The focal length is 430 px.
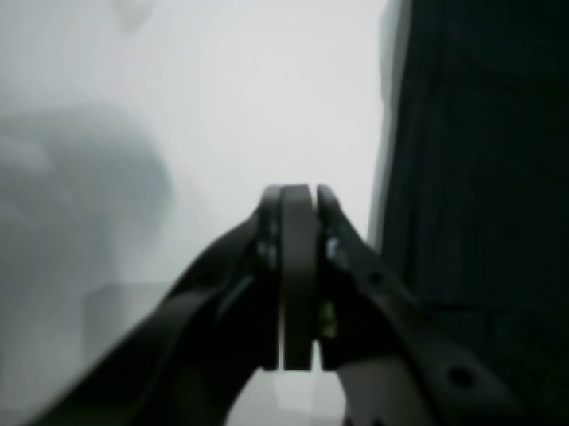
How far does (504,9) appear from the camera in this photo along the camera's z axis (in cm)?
17.0

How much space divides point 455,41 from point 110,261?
0.178m

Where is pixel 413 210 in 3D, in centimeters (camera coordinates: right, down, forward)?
(5.3, -0.1, 17.6)

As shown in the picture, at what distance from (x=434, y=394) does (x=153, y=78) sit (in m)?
0.183

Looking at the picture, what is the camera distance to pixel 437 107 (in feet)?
0.571

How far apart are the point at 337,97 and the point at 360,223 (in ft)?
0.177

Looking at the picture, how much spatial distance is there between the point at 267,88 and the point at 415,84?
0.203 feet

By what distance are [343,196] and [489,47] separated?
83 mm

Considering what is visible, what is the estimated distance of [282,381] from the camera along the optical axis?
0.186m

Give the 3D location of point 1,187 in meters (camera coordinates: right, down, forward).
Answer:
(-0.139, -0.012, 0.216)

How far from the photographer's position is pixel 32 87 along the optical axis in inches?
8.33

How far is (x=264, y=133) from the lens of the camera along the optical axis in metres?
0.188

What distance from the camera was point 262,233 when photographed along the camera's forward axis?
0.324 ft

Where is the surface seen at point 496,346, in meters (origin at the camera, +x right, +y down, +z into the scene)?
(0.085, 0.054, 0.171)

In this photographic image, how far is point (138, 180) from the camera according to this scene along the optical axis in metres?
0.200

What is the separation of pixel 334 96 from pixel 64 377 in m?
0.182

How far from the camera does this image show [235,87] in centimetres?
19.0

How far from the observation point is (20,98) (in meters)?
0.213
